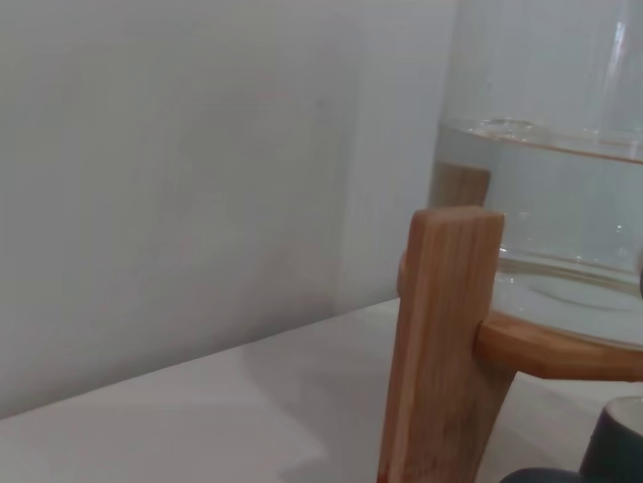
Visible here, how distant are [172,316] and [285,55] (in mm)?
173

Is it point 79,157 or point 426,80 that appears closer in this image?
point 79,157

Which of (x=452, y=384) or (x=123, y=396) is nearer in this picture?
(x=452, y=384)

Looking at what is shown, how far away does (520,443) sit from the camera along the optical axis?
0.334 m

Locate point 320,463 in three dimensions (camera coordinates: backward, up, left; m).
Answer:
(-0.302, -0.108, 0.001)

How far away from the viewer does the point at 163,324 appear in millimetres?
377

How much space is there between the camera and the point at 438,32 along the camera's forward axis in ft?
1.512

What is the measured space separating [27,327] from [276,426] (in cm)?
13.9

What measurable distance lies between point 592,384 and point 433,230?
26.1 cm

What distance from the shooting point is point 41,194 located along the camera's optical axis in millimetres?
307

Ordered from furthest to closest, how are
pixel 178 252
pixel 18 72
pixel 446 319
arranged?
pixel 178 252, pixel 18 72, pixel 446 319

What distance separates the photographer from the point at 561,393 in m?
0.391

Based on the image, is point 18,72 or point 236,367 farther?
point 236,367

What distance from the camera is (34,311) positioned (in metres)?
0.322

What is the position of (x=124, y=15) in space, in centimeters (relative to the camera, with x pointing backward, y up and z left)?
(-30.6, 11.1, 9.7)

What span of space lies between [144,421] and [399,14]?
12.06 inches

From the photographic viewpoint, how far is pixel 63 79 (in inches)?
11.68

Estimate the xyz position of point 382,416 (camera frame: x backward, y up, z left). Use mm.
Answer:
(-346, -97, -34)

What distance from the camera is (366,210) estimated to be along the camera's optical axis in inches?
18.47

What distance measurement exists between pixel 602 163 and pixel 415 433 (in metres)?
0.114

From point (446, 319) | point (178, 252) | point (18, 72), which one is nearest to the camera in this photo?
point (446, 319)

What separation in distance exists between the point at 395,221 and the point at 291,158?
13.1cm

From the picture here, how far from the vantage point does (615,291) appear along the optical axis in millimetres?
220
